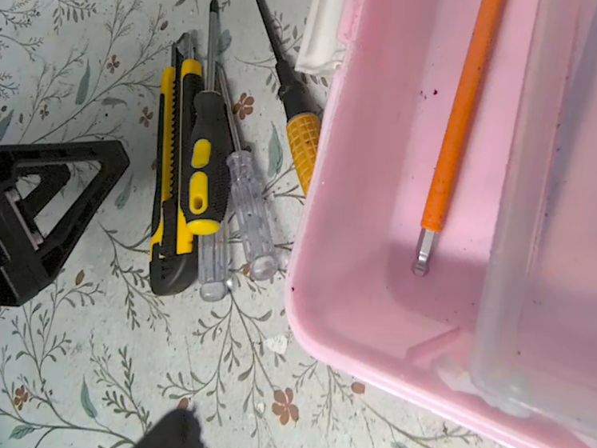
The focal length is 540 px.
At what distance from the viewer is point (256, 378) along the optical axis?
334 millimetres

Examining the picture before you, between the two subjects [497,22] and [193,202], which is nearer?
[497,22]

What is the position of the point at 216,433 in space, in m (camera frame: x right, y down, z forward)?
(-0.042, 0.110, 0.350)

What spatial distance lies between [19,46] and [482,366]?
1.691ft

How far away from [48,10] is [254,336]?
0.349 metres

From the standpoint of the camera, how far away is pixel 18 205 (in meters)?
0.293

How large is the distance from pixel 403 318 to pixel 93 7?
1.206 ft

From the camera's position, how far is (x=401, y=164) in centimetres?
27.1

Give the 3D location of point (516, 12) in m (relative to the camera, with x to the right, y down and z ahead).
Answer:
(0.107, -0.097, 0.240)

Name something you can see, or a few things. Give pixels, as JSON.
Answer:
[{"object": "clear screwdriver", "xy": [260, 206]}]

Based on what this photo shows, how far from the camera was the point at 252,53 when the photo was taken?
0.355 m

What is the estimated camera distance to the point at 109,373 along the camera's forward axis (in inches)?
16.27

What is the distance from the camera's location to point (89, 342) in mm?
429

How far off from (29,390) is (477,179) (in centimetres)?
37.1

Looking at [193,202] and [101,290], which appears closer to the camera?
[193,202]

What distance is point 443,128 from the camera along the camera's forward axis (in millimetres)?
262

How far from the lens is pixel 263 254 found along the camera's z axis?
0.316 meters

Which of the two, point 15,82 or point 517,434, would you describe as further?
point 15,82
